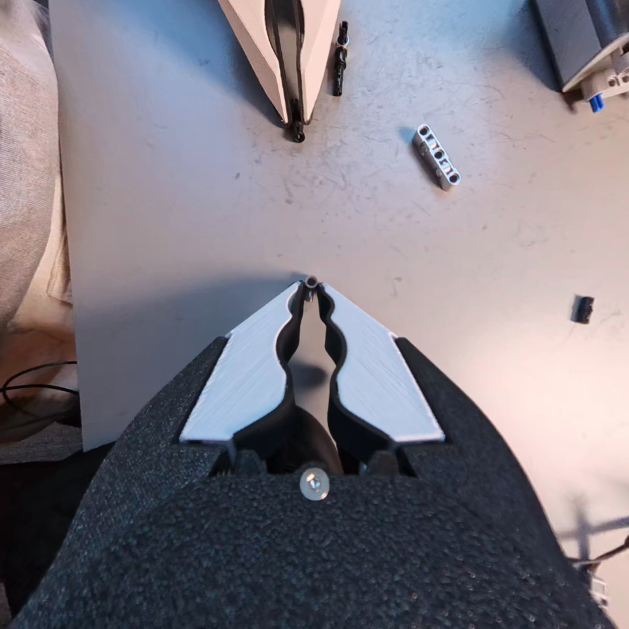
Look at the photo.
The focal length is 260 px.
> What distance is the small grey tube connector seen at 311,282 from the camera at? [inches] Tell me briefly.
About 6.1 inches from the camera.
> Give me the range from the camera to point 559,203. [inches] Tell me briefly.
It's about 6.2 inches away.
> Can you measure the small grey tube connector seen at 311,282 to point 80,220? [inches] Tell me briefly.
approx 5.5 inches
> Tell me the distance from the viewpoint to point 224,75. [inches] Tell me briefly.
The depth is 6.3 inches.
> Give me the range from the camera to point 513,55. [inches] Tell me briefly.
It's roughly 6.3 inches from the lens.
